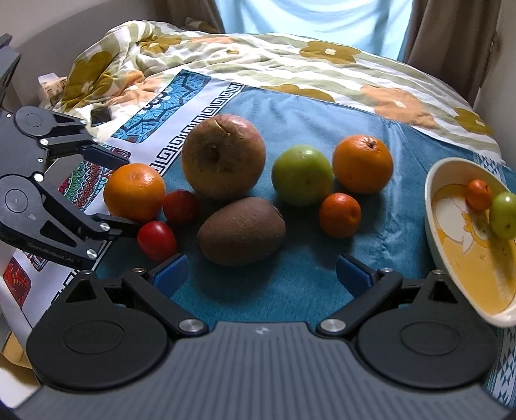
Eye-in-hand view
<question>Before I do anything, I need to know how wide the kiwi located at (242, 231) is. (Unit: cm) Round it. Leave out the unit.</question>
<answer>6</answer>
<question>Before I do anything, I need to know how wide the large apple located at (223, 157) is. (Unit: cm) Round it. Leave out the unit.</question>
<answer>7</answer>
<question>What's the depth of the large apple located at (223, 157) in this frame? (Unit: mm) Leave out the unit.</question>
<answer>179</answer>
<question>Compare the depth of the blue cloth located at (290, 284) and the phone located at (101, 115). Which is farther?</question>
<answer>phone</answer>
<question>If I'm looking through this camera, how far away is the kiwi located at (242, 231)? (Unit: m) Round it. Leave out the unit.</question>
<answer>0.16</answer>
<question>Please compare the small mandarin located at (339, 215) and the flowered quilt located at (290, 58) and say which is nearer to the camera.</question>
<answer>small mandarin</answer>
